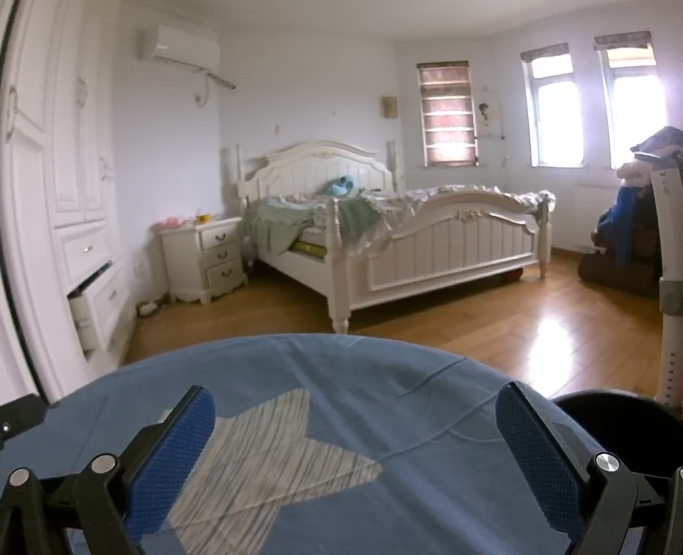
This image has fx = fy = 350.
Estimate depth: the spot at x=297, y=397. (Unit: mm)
around 327 millimeters

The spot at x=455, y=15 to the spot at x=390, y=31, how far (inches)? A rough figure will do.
around 33 inches

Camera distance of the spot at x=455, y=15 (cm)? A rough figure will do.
around 287 centimeters

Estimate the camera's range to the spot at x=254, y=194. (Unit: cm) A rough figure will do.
around 337 centimeters

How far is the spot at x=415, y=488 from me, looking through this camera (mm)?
around 205 millimeters

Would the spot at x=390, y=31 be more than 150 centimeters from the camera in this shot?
yes

